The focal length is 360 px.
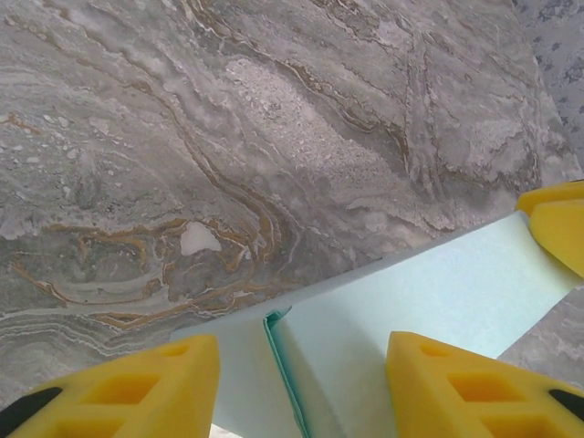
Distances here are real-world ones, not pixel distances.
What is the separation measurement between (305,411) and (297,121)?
0.664ft

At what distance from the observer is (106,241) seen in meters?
0.167

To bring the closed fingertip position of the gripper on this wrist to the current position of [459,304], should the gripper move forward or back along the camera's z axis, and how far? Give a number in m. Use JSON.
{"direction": "forward", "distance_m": 0.025}

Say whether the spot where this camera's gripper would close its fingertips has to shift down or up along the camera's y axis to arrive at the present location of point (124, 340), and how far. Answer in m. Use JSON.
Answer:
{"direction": "down", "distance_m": 0.019}

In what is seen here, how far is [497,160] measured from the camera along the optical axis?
15.44 inches

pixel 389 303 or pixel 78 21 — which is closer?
pixel 389 303

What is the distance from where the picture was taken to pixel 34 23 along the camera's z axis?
0.177 meters

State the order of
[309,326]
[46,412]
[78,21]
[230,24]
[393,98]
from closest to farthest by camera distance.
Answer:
[46,412] < [309,326] < [78,21] < [230,24] < [393,98]

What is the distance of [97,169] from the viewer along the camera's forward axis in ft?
0.570

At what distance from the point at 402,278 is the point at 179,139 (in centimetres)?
14.8

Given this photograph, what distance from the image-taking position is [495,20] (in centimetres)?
50.9

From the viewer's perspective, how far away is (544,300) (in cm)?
13.9

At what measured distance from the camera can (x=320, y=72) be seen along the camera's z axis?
0.917ft

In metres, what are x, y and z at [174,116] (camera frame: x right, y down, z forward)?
(-0.069, -0.059, 0.203)

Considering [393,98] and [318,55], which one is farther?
[393,98]

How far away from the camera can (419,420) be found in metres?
0.069

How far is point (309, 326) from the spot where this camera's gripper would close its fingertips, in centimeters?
0.9

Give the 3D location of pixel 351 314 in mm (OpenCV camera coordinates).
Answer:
(15, 26, 97)

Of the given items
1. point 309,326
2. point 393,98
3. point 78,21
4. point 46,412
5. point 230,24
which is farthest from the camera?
point 393,98

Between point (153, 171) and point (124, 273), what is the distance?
0.055 metres

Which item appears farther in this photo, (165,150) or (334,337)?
(165,150)

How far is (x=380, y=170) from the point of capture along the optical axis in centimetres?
28.4

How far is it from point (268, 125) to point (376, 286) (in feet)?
0.527

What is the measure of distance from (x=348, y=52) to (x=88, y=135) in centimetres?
22.1

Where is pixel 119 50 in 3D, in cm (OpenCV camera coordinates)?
(-9.9, -9.4, 19.7)

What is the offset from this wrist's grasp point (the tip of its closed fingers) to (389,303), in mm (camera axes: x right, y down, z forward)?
(26, -11, 12)

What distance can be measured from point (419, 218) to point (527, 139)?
270 millimetres
